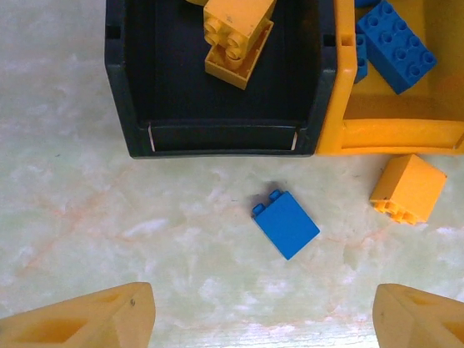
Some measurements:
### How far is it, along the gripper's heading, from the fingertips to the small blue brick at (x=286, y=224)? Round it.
About 0.12 m.

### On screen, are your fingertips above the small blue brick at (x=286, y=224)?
No.

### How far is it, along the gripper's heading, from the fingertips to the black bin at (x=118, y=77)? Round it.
About 0.10 m.

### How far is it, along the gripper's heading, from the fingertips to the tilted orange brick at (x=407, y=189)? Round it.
About 0.13 m.

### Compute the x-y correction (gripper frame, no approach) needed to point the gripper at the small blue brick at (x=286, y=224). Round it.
You'd move 0.02 m right and 0.07 m down.

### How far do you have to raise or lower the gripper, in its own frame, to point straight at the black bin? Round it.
You need 0.04 m up.

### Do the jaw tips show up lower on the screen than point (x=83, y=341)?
No.

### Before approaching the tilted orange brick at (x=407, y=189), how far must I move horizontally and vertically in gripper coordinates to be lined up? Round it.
You'd move 0.10 m right and 0.05 m down.

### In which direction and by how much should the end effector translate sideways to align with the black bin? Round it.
Looks like 0.08 m left.

